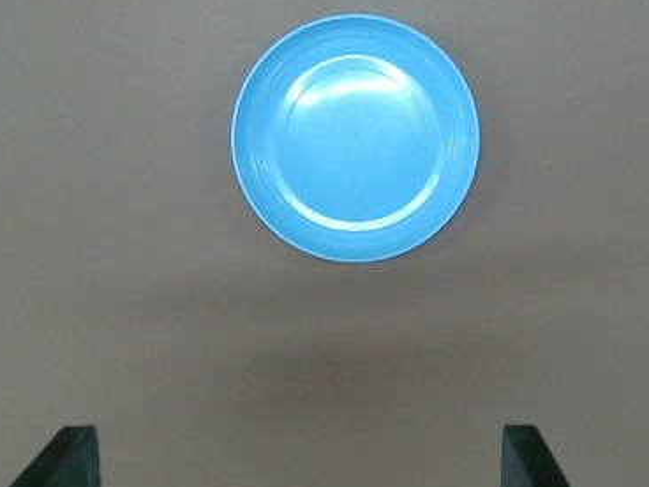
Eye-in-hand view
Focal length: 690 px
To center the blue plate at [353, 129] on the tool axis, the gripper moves 16 millimetres right and 70 millimetres up.
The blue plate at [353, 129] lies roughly 411 millimetres from the fingertips.
